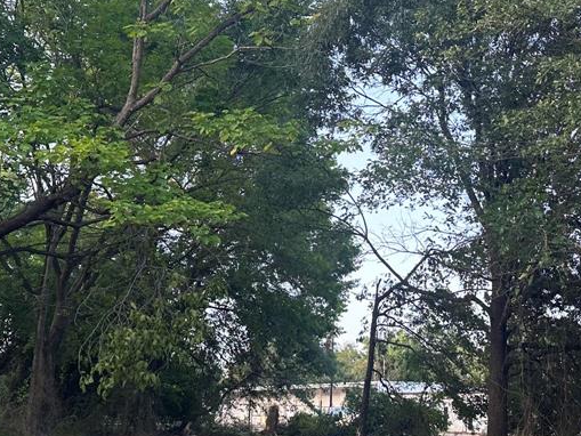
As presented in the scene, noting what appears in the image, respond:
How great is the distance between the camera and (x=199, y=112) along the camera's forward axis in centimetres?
1031

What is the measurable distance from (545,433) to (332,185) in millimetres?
4852

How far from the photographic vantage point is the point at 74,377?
53.4 feet

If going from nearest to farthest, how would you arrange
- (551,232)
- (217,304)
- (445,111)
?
1. (551,232)
2. (445,111)
3. (217,304)

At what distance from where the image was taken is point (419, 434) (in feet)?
51.1

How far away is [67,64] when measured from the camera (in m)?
11.8

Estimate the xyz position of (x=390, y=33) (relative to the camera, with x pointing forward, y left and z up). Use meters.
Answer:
(11.65, -1.35, 2.46)

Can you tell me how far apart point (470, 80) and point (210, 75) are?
11.6 feet

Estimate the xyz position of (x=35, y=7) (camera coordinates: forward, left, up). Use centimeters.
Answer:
(1140, 316, 262)

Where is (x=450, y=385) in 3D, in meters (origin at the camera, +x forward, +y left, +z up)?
(14.17, -2.67, -2.79)

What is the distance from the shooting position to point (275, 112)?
12.5 metres

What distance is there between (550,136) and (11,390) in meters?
9.98

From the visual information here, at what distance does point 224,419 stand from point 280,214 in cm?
689

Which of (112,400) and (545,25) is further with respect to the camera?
(112,400)

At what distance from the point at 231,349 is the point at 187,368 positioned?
91 centimetres

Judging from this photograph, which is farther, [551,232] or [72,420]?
[72,420]

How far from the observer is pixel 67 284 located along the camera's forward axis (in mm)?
14089

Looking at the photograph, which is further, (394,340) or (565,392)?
(394,340)

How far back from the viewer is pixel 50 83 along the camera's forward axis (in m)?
10.3

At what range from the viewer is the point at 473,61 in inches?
419

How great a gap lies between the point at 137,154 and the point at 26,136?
6.71 ft

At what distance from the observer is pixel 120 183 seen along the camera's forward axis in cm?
919

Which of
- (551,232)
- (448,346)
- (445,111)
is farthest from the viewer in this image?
(448,346)
